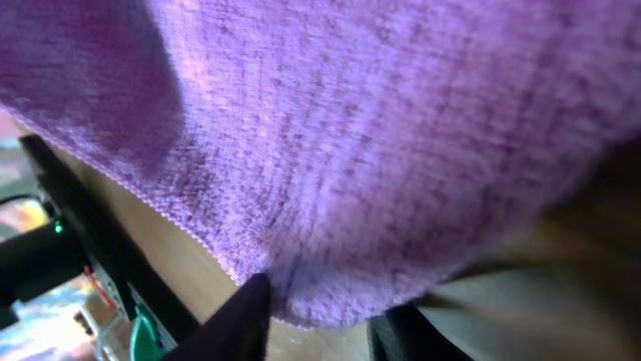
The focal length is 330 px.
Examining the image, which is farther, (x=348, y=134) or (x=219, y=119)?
(x=219, y=119)

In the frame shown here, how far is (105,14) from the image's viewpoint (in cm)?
12.0

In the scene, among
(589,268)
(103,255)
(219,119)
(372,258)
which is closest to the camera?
(589,268)

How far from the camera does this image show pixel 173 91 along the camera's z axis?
11.8cm

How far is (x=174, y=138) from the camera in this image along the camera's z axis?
0.121m

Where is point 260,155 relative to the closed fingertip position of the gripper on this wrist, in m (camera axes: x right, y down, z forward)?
(-0.017, -0.042, 0.003)

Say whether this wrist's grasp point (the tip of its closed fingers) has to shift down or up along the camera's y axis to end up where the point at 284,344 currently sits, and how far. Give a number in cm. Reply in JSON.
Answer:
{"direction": "down", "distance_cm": 4.3}

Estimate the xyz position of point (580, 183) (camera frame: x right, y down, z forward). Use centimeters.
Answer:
(4.2, 0.1, 5.1)

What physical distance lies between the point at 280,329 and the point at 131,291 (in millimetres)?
195

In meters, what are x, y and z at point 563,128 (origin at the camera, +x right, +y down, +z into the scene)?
(0.038, -0.008, 0.050)

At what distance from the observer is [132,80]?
0.124 m

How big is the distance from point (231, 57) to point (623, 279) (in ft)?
0.322

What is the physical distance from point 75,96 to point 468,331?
0.505 ft

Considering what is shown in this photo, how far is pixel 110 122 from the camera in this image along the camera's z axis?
0.413 ft

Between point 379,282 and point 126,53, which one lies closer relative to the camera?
point 379,282

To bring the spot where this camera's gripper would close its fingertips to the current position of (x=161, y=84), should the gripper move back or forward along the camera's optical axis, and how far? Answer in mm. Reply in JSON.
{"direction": "forward", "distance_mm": 25}

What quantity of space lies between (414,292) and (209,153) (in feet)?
0.260

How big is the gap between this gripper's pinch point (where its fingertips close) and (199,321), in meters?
0.179

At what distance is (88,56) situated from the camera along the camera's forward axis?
0.123 m

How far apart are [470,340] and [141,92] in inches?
5.31

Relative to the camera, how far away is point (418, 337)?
0.060m

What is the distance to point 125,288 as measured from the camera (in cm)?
27.7

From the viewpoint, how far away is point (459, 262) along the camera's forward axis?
6.8 centimetres

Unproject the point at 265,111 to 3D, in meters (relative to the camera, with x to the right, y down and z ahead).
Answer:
(-0.014, -0.019, 0.090)

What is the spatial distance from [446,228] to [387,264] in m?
0.018

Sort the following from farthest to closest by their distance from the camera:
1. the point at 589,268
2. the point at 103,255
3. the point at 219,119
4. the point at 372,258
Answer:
the point at 103,255, the point at 219,119, the point at 372,258, the point at 589,268

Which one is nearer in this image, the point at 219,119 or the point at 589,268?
the point at 589,268
